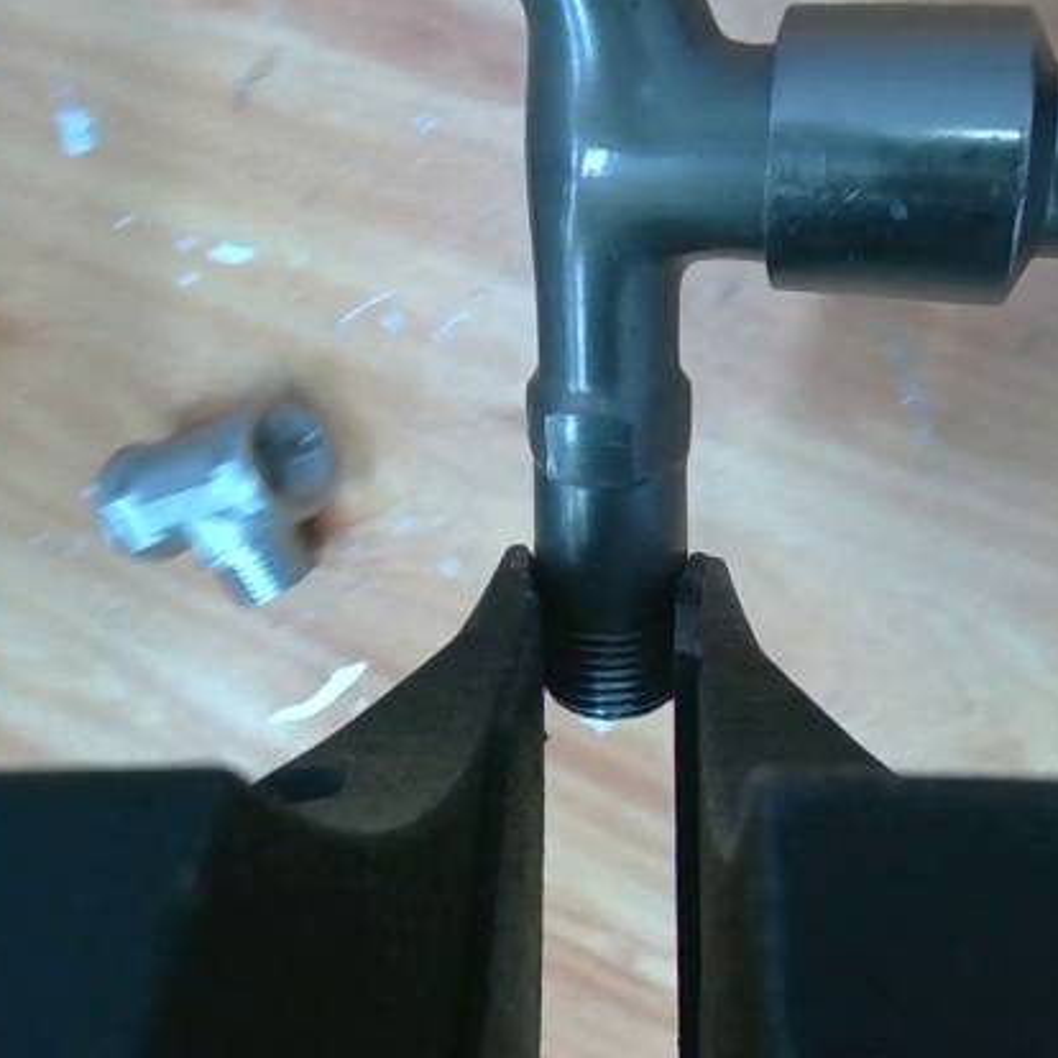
Operator: How broad is the fitting at (210, 494)? (in inches) A rough figure will do.
Robot: about 2 in
Operator: Depth-wise, which is further back, the fitting at (210, 494) or the dull-grey lever faucet at (888, 152)?
Robot: the fitting
